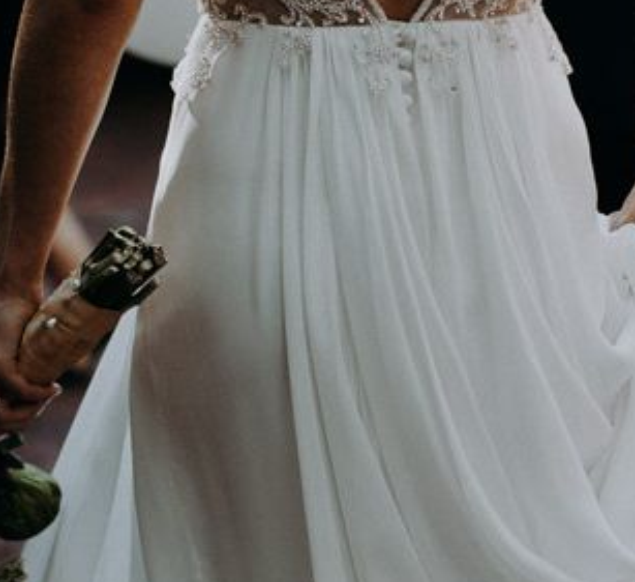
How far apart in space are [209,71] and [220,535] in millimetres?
510

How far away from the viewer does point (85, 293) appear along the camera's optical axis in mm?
2548

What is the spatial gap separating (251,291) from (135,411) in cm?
23

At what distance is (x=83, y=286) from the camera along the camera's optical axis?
2542 mm

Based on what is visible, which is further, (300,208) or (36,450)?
(36,450)

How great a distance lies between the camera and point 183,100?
2.73 metres

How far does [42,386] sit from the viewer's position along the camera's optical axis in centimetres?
265

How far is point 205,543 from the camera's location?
2.75 metres

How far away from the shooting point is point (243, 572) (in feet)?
8.96

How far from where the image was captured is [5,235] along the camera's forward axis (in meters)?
2.65

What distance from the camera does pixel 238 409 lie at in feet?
8.76

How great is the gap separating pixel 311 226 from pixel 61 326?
0.28 m

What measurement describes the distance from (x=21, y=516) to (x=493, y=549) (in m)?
0.53

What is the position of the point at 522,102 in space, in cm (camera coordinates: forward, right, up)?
(272, 22, 21)

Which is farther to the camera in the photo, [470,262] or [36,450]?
[36,450]

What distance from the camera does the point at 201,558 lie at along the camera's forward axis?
2748mm

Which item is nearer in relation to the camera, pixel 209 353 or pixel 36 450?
pixel 209 353

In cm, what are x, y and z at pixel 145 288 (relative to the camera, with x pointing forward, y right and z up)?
(257, -18, 0)

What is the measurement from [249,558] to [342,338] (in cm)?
28

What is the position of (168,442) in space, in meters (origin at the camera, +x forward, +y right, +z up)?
(2.74, -0.17, -0.17)

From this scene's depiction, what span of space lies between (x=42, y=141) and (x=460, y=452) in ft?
1.80
